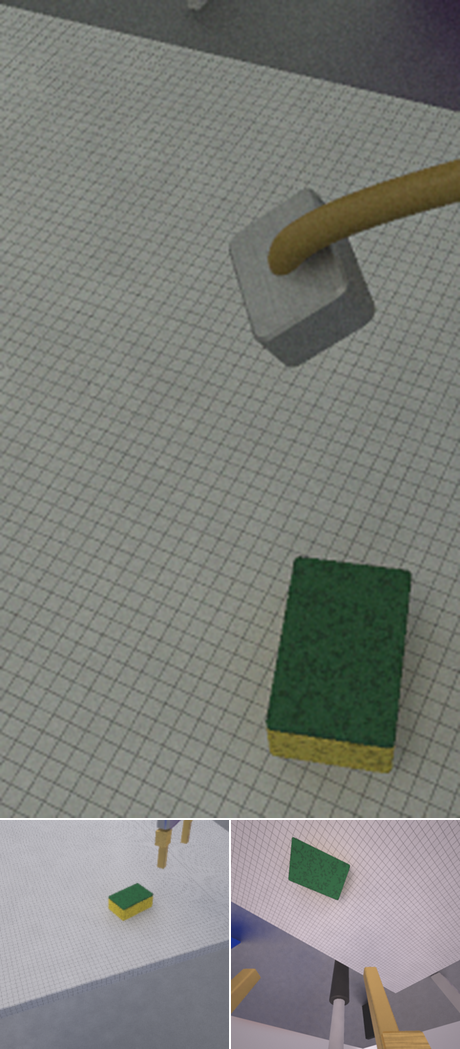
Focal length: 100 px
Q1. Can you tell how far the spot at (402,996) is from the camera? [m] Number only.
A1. 2.092

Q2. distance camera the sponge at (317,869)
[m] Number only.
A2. 0.170

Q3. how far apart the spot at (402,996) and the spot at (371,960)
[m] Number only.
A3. 2.408

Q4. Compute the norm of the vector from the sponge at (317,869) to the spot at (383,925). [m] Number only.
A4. 0.198

